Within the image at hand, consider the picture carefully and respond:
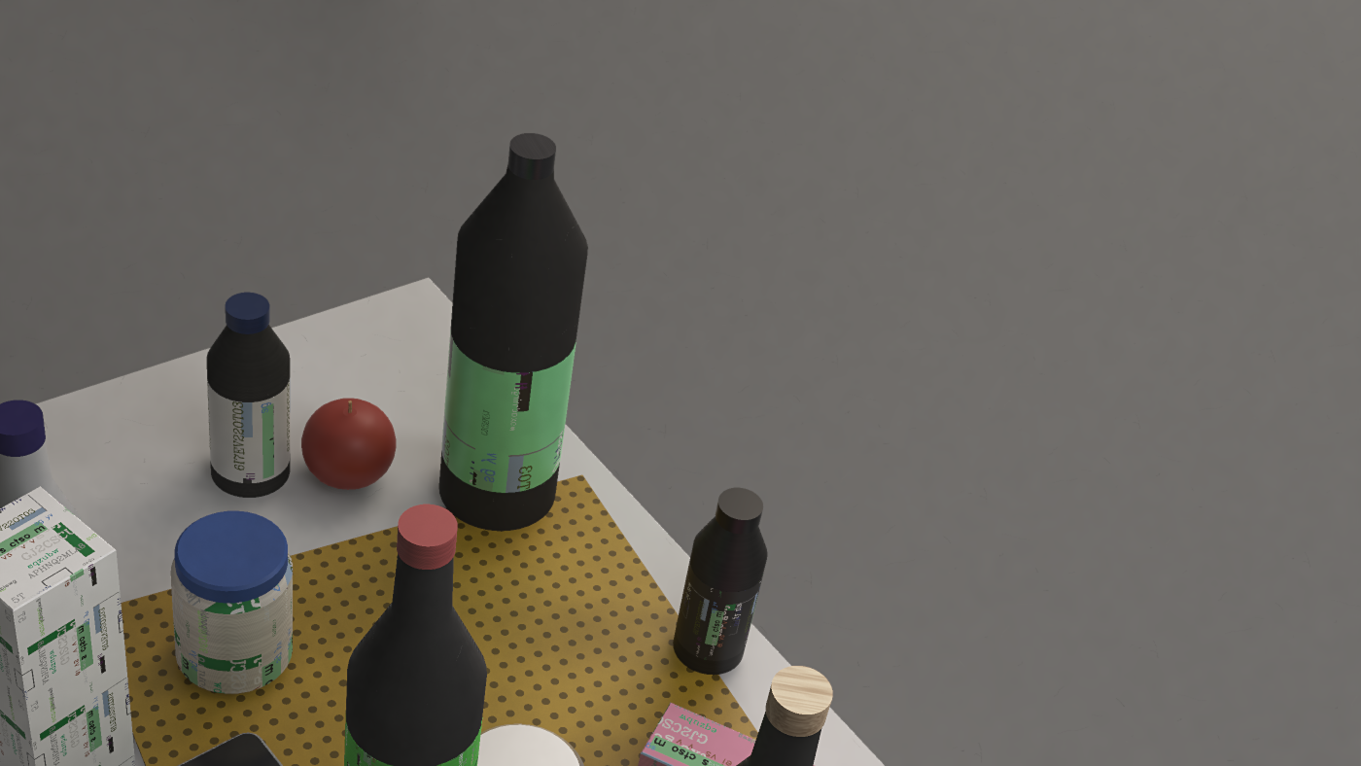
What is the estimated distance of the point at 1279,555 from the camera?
2642 millimetres

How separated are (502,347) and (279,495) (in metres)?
0.236

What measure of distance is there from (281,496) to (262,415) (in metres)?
0.081

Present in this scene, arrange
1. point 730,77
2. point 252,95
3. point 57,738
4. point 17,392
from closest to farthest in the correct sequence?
1. point 57,738
2. point 17,392
3. point 252,95
4. point 730,77

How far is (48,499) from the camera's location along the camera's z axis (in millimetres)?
1032

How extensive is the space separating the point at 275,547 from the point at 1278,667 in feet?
5.617

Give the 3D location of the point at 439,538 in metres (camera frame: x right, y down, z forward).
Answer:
(-0.121, 0.078, 0.921)

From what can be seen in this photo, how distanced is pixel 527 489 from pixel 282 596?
22.3 cm

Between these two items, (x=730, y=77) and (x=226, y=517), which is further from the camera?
(x=730, y=77)

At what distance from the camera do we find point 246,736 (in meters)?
1.168

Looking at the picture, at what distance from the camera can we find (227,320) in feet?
4.121

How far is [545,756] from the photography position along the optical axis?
1156mm

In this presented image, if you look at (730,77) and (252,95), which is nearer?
(252,95)

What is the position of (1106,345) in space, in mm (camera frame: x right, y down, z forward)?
(691, -61, 2963)

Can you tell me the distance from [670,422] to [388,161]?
75.3 centimetres

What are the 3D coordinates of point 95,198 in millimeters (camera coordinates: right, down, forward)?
(-923, -291, 2884)

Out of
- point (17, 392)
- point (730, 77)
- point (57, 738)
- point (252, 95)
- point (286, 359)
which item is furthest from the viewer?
point (730, 77)

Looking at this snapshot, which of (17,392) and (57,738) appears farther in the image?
(17,392)

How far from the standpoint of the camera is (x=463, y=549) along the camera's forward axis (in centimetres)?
132.8

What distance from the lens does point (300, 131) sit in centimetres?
310.0

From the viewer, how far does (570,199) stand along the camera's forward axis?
10.040 feet

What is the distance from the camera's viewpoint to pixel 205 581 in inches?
44.70

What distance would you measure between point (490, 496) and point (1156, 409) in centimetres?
176.8
